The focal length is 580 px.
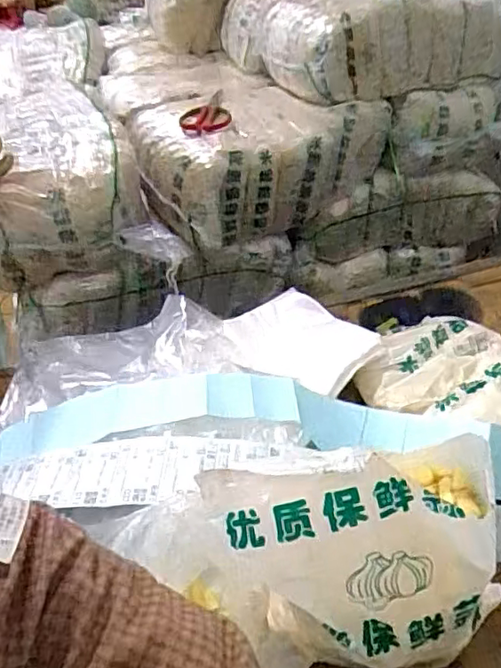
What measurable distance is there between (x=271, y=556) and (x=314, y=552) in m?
0.032

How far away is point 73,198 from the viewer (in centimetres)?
98.8

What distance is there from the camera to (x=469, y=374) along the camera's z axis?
0.682 metres

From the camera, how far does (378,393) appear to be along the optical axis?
28.23 inches

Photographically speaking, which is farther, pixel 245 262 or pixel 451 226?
pixel 451 226

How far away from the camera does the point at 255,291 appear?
4.235 ft

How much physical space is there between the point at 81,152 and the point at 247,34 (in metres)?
0.531

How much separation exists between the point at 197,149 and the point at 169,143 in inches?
2.40

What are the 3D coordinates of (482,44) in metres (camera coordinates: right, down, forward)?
(0.513, -0.639, 1.206)

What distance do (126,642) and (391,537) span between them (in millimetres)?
216

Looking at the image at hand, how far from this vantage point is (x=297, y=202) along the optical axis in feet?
3.801

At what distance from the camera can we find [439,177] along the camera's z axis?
1318mm

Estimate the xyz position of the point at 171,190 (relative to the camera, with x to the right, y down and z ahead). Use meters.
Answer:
(-0.145, -0.266, 1.052)

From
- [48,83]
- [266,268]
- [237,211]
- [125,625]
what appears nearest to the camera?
[125,625]

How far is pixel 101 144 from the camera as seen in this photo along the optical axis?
3.457 feet

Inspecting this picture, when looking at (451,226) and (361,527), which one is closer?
(361,527)

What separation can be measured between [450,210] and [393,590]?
1134 millimetres

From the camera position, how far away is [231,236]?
1155 millimetres

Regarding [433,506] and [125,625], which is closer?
[125,625]

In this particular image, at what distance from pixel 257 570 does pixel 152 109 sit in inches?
38.90

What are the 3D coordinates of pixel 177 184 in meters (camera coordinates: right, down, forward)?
(-0.137, -0.281, 1.065)

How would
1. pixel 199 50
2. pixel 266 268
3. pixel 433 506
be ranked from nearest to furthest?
pixel 433 506
pixel 266 268
pixel 199 50

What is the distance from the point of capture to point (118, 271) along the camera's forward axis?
3.569ft
